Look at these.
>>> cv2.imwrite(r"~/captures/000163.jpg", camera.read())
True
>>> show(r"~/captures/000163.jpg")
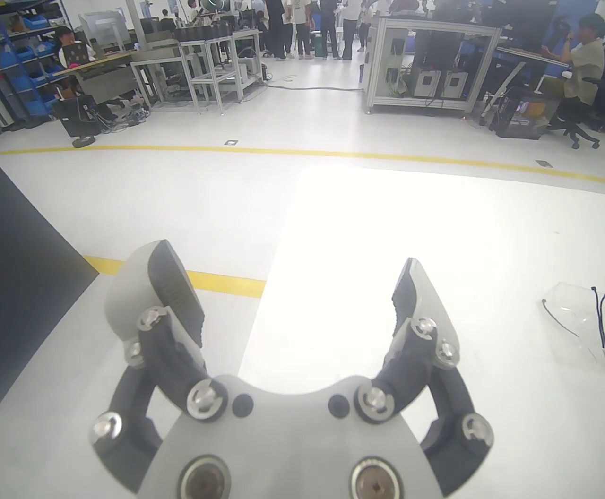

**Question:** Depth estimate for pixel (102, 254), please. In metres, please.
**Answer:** about 1.35 m

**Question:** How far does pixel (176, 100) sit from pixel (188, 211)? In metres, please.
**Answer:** about 3.19 m

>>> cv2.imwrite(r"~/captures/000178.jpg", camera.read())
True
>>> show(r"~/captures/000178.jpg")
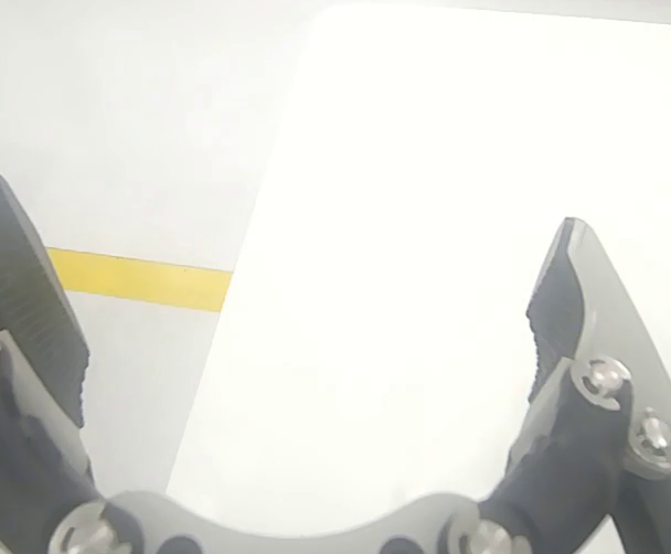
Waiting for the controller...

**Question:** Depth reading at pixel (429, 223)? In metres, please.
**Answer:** about 0.37 m

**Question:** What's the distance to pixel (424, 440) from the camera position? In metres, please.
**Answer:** about 0.29 m

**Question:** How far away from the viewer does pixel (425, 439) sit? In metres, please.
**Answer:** about 0.29 m

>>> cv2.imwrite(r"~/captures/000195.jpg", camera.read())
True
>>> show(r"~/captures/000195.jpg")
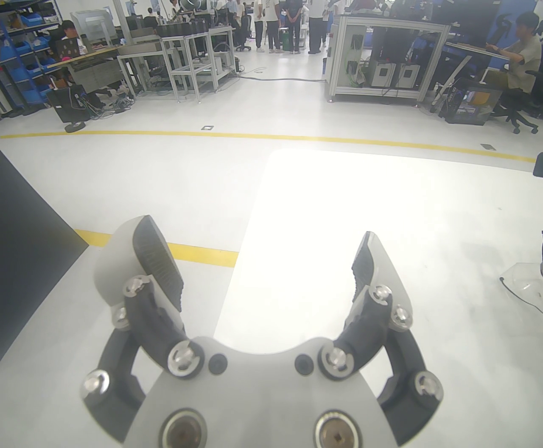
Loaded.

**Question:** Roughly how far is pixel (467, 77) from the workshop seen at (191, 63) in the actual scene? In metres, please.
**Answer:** about 3.50 m

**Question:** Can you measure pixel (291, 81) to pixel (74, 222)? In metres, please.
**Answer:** about 3.82 m

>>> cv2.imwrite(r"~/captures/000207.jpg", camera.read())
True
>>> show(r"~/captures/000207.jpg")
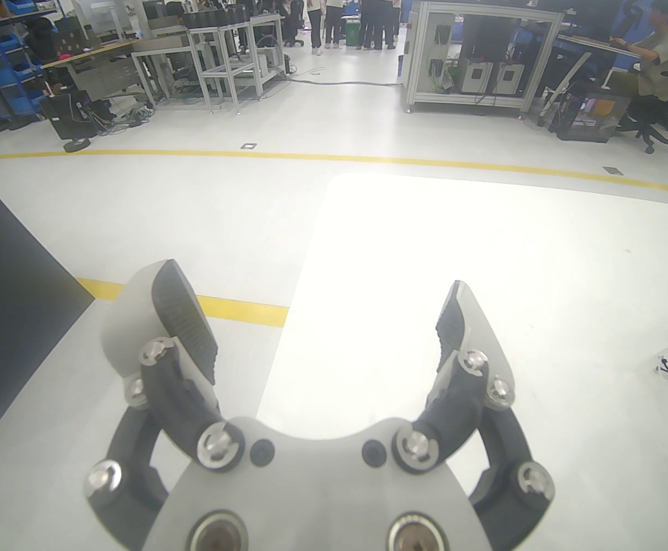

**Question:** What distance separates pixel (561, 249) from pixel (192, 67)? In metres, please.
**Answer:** about 4.71 m

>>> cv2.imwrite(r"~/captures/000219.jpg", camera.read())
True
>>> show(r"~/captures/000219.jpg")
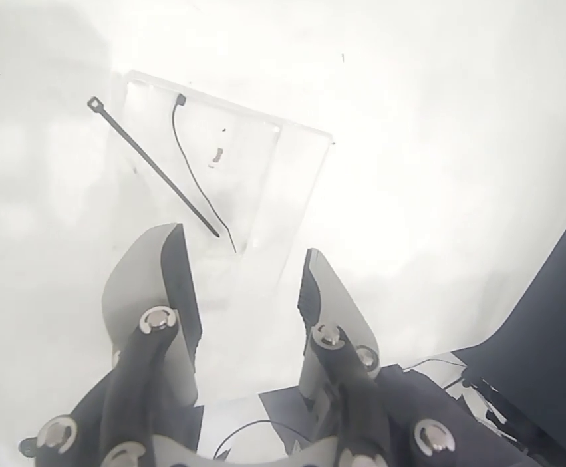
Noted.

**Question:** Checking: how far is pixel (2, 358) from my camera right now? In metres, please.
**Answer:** about 0.16 m

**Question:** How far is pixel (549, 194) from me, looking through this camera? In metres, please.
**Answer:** about 0.39 m

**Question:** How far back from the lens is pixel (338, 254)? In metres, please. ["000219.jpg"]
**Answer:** about 0.26 m

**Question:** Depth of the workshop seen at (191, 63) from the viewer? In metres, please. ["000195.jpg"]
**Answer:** about 2.66 m

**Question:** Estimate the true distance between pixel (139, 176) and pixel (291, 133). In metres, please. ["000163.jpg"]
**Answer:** about 1.57 m

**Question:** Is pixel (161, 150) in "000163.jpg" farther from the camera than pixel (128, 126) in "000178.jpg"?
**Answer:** yes

